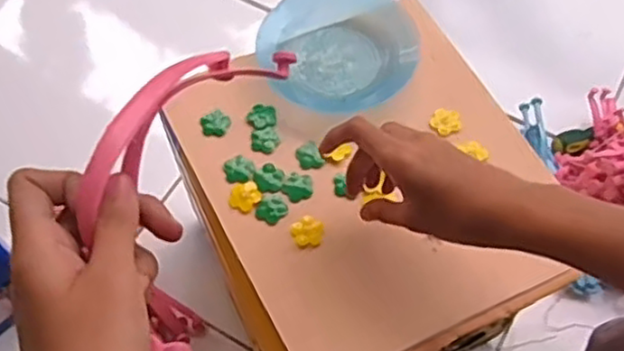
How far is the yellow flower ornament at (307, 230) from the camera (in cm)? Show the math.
Opposite edges: (289, 231), (324, 231)
Real size ≈ 2.5 cm
Apparent size = 324 − 289 = 35 px
Focal length ≈ 690 px
Depth = focal length × real size ÷ apparent size = 690 × 2.5 ÷ 35 = 49.3 cm
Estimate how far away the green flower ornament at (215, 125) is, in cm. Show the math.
Opposite edges: (199, 122), (231, 122)
Real size ≈ 2.5 cm
Apparent size = 231 − 199 = 32 px
Depth = focal length × real size ÷ apparent size = 690 × 2.5 ÷ 32 = 53.9 cm
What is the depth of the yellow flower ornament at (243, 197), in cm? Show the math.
Opposite edges: (228, 197), (261, 197)
Real size ≈ 2.5 cm
Apparent size = 261 − 228 = 33 px
Depth = focal length × real size ÷ apparent size = 690 × 2.5 ÷ 33 = 52.3 cm
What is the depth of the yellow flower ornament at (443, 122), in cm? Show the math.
Opposite edges: (428, 123), (461, 123)
Real size ≈ 2.6 cm
Apparent size = 461 − 428 = 33 px
Depth = focal length × real size ÷ apparent size = 690 × 2.6 ÷ 33 = 54.4 cm
